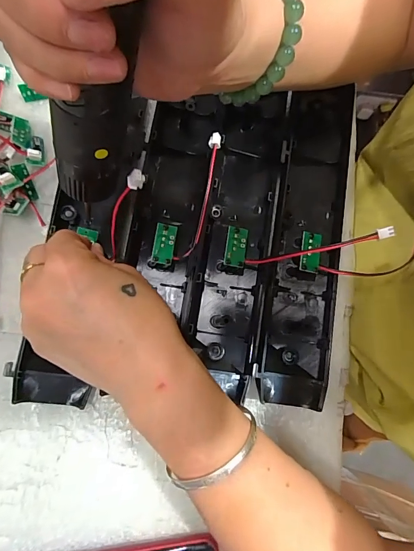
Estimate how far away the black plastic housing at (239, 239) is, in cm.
27.1
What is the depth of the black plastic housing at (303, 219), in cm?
27.2
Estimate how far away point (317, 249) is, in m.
0.228
